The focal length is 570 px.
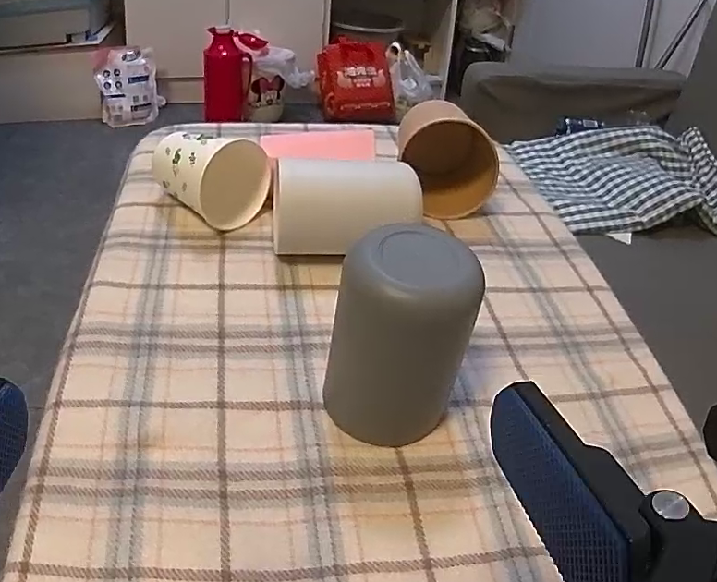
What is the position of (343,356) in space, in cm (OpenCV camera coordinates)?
(-0.7, 3.2, 27.8)

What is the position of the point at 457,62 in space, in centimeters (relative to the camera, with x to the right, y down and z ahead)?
(42.8, -90.4, 214.7)

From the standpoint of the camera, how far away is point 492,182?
0.47 m

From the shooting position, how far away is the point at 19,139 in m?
1.58

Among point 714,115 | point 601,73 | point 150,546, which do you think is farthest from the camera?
point 601,73

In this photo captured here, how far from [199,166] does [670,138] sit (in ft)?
3.38

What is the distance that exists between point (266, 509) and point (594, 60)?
69.46 inches

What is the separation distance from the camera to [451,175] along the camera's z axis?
0.53 meters

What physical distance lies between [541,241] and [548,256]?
2.1 cm

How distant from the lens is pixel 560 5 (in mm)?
1735

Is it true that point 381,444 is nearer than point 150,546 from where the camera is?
No

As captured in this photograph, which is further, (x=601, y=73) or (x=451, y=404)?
(x=601, y=73)

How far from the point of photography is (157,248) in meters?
0.41

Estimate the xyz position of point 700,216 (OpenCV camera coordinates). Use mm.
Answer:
(654, -115, 926)

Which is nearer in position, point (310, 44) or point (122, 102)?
point (122, 102)

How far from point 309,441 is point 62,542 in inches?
5.40

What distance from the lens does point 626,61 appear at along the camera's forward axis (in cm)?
143.5

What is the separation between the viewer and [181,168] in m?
0.41

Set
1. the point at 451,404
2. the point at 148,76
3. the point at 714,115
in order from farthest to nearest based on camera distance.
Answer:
the point at 148,76
the point at 714,115
the point at 451,404

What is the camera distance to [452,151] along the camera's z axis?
523 mm

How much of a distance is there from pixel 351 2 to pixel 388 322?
1.97 metres

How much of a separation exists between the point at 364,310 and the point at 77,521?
0.558 ft

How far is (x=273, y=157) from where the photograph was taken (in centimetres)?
44.0
